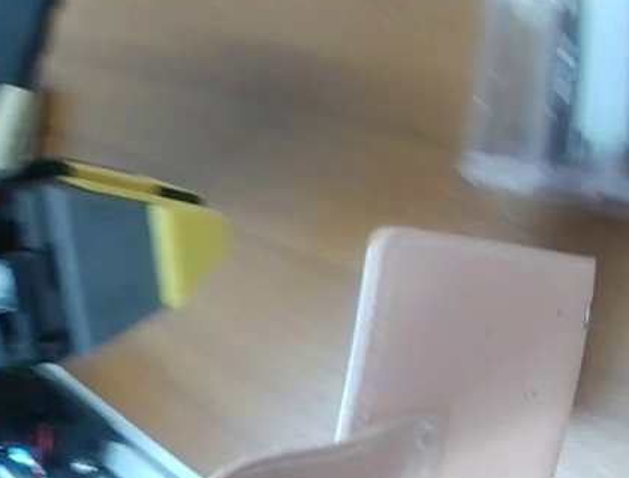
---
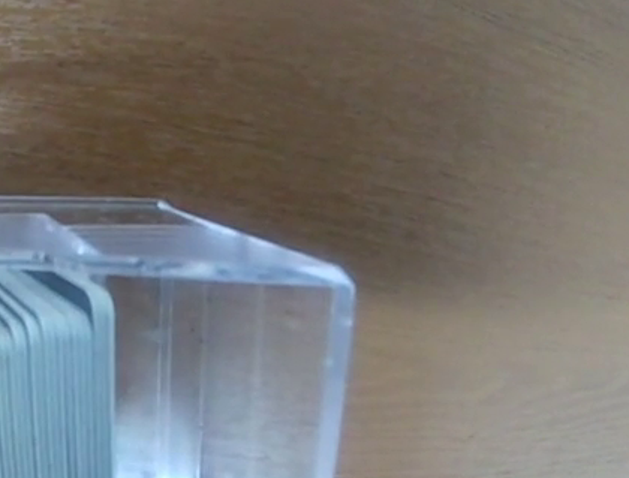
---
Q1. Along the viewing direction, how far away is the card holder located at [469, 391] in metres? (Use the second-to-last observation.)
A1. About 0.152 meters.

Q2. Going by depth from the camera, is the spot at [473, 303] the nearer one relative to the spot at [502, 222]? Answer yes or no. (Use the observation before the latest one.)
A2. Yes.

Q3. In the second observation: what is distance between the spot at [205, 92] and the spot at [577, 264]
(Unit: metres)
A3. About 0.110 meters.

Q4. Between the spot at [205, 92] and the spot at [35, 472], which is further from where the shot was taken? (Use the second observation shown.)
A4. The spot at [205, 92].

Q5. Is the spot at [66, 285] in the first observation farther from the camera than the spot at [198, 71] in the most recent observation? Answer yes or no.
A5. Yes.

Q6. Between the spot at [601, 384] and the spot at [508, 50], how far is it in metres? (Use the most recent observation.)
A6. About 0.103 meters.

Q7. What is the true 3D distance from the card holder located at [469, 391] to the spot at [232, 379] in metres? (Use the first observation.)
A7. About 0.233 meters.

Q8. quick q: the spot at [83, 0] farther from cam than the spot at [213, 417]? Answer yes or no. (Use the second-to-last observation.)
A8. Yes.

